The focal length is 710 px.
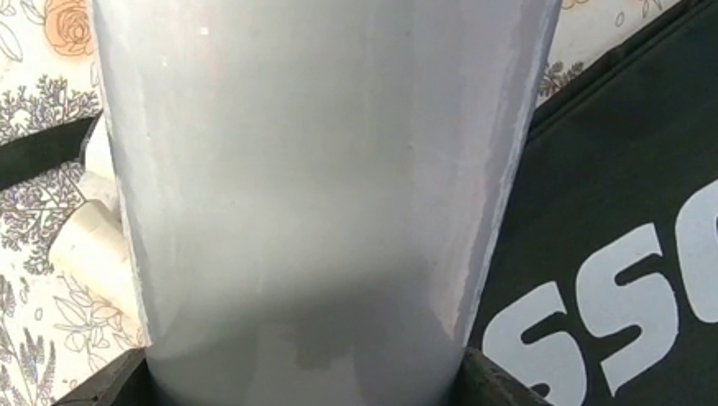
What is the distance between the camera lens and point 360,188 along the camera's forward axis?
0.087 metres

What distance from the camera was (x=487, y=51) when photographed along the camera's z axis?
86 mm

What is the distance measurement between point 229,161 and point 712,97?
9.09 inches

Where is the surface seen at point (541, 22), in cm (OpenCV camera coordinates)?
(2.2, -2.2, 9.2)

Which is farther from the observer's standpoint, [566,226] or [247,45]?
[566,226]

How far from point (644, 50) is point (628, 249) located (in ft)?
0.236

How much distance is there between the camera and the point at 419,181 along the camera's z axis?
0.296ft

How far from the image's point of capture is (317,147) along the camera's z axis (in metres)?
0.083

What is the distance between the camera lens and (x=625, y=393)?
272 millimetres

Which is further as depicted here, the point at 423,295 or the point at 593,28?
the point at 593,28

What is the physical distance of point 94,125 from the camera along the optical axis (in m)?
0.299

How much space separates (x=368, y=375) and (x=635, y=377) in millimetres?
200

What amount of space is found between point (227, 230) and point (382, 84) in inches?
1.07

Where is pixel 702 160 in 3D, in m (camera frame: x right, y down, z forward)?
(0.125, -0.015, 0.272)

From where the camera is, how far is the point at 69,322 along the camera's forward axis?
0.302 m

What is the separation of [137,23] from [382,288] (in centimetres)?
4.5

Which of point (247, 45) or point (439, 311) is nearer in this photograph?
point (247, 45)

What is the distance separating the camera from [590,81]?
0.837 feet

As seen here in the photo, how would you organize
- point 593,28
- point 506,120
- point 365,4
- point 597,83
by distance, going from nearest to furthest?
point 365,4
point 506,120
point 597,83
point 593,28

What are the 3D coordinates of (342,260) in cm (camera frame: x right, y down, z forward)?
(-0.2, 0.8, 9.2)

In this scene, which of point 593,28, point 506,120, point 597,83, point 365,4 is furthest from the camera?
point 593,28

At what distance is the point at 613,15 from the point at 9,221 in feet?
0.894

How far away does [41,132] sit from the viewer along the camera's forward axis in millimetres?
302
